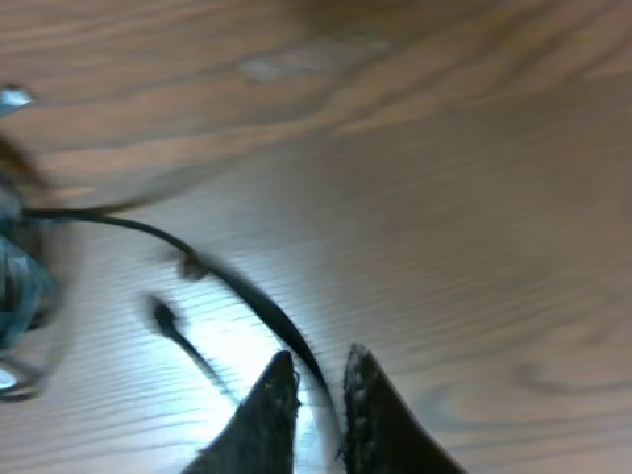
[request] distance from camera to point x=495, y=202 in centimetres? Return JSON.
[reply] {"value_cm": 27.1}
[request] What's the spatial distance between point x=495, y=202 and point x=439, y=213 in centimetres? Return JSON.
[reply] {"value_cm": 3.7}
[request] What's the camera's distance to point x=237, y=36 in centimetres? Return JSON.
[reply] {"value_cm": 23.2}
[request] In three-dimensional space, how far apart are point x=312, y=165 and point x=228, y=191 in centimetres? Return JSON.
[reply] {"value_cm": 5.2}
[request] what depth is point x=70, y=173 at
Measure in centimetres. Return JSON.
[reply] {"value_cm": 23.8}
[request] i need the depth for point x=228, y=191
Measure in centimetres. Return JSON.
[reply] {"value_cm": 25.1}
[request] In three-dimensional space, how far apart are point x=237, y=36 and point x=70, y=173 in centimetres? Return JSON.
[reply] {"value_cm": 12.1}
